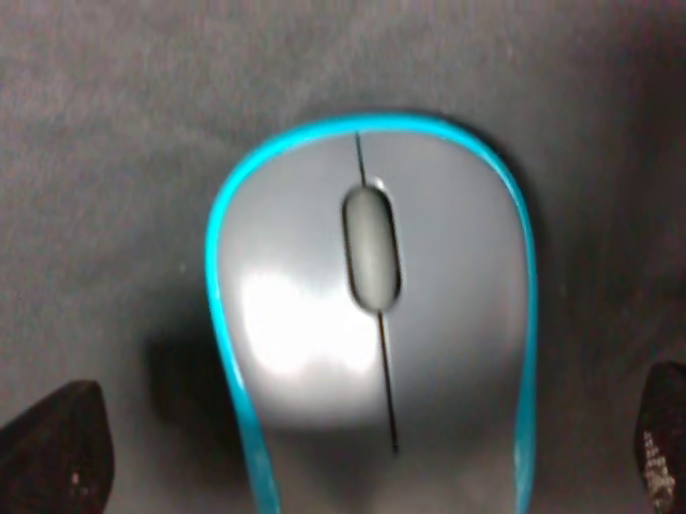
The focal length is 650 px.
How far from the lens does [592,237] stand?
14.6 cm

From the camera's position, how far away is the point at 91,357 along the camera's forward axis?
0.148 metres

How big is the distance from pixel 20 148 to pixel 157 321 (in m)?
0.045

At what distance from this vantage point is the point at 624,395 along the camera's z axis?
0.520 feet

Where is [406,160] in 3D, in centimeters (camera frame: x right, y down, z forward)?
(1.1, -1.9, 12.1)

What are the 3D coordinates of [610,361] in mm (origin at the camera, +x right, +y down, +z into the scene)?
(62, 24, 156)

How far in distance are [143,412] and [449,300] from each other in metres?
0.079

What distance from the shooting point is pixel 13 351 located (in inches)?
5.76

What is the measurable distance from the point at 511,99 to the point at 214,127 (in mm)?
62

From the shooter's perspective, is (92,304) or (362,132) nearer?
(362,132)

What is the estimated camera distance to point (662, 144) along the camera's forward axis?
0.141 meters

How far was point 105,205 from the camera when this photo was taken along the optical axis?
13.7 cm

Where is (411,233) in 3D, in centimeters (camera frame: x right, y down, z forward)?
(1.1, -0.5, 11.8)

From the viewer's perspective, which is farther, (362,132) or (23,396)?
(23,396)

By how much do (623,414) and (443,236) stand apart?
77mm

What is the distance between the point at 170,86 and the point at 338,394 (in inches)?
2.71

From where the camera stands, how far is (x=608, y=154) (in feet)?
0.465

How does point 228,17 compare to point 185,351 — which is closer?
point 228,17

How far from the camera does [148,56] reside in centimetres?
12.8

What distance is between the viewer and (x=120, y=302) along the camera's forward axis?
0.144 metres
